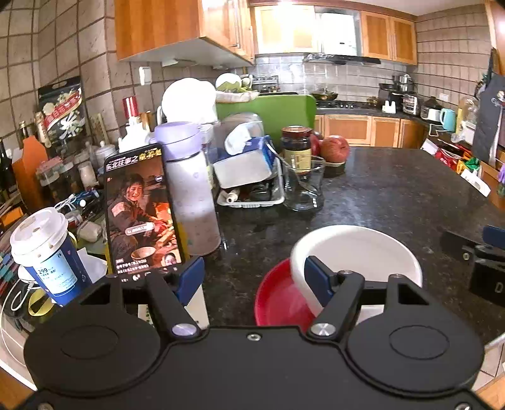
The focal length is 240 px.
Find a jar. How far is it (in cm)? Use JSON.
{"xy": [295, 140], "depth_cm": 43.8}
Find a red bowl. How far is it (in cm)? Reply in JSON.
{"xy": [279, 303], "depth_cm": 22.9}
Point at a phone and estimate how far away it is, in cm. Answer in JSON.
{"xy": [142, 234], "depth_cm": 21.9}
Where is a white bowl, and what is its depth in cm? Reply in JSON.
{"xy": [339, 255], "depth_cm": 18.3}
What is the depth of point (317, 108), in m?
2.367
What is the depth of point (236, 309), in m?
0.242
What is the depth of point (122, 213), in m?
0.224
